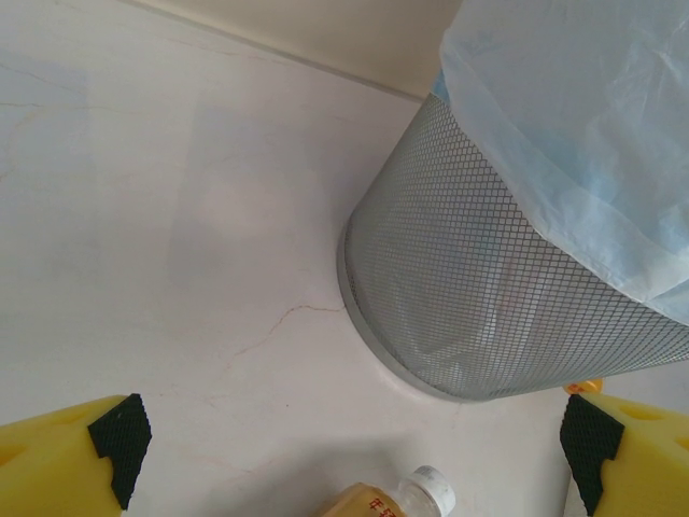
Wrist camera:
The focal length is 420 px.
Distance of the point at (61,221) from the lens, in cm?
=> 27.7
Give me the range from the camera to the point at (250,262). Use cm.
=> 32.1
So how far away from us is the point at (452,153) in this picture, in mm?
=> 221
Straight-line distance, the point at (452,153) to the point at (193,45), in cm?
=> 31.5
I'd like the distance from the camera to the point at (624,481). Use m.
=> 0.074
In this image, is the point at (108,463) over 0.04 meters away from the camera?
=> yes
